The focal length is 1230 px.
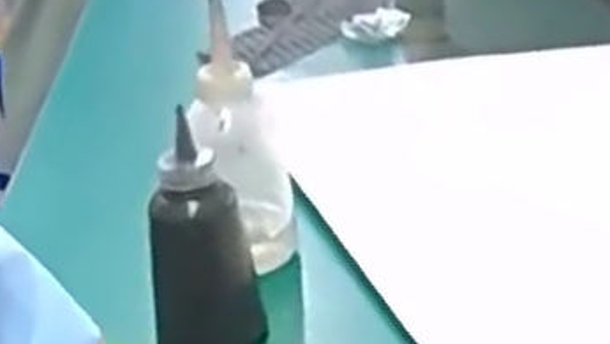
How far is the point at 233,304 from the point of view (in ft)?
2.15

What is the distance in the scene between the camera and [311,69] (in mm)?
1097

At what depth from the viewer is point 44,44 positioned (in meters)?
1.74

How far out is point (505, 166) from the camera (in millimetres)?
1002

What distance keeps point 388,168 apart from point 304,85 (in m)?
0.10

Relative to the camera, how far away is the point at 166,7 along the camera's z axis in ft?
5.37

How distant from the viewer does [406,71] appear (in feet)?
3.38

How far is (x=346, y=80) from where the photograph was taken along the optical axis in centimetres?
105.5

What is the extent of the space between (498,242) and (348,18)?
0.24m

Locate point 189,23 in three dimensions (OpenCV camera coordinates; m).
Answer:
(-0.152, -0.195, 1.616)

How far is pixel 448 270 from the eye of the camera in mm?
1022

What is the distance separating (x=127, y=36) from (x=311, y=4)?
0.62m

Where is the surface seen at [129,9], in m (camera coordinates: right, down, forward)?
(-0.242, -0.224, 1.687)

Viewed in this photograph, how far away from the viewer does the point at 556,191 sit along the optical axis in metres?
0.97

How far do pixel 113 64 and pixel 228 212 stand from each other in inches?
43.66

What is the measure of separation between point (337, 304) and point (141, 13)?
105.6 cm

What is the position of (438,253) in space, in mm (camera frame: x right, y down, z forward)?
(109, 67, 1030)
